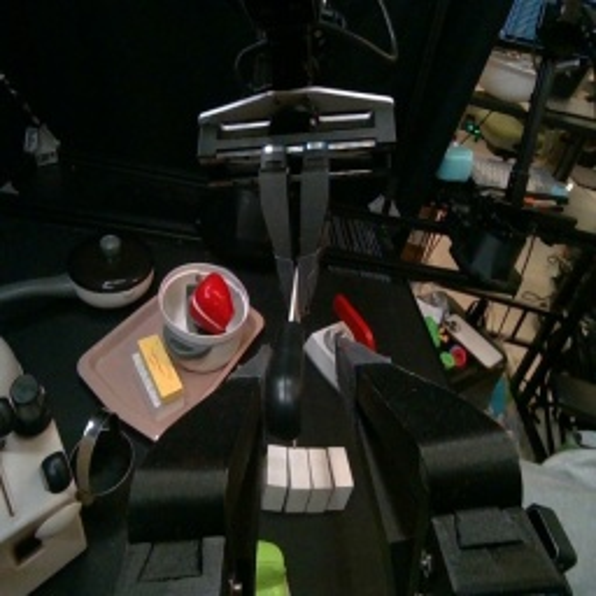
Comparing point (x=203, y=334) and point (x=520, y=66), the more distant object is point (x=520, y=66).
Comparing point (x=306, y=524) and point (x=410, y=168), the more distant object is point (x=410, y=168).
Comparing point (x=315, y=504) and point (x=24, y=497), the more distant object is point (x=315, y=504).
The image puts point (x=373, y=210) at a depth of 0.84 metres.
Measured in 3D, the distance from point (x=373, y=210) to point (x=520, y=66) is 0.38 metres.
The segment joining point (x=24, y=497) and point (x=315, y=504) has a length of 0.24 metres.
